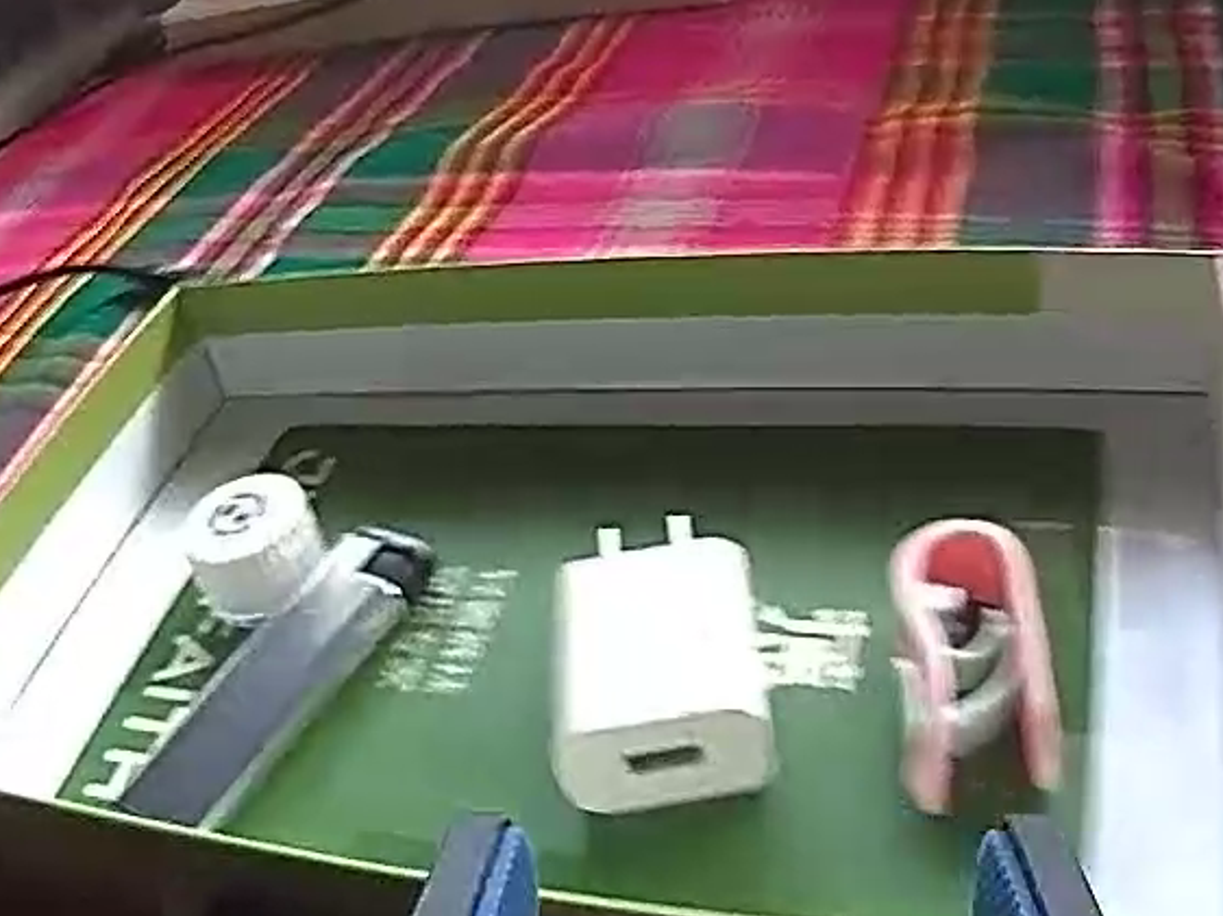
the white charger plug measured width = 32 millimetres
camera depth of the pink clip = 223 millimetres
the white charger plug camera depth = 209 millimetres
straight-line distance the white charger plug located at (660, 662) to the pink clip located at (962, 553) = 54 millimetres
